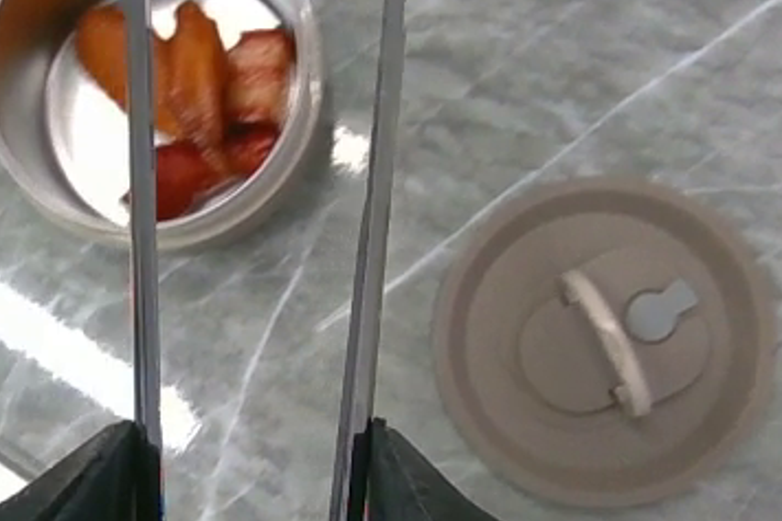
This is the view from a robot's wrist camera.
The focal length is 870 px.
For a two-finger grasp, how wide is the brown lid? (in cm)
11.4
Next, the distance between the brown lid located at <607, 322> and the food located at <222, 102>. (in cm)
14.6
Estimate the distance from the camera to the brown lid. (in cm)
26.9
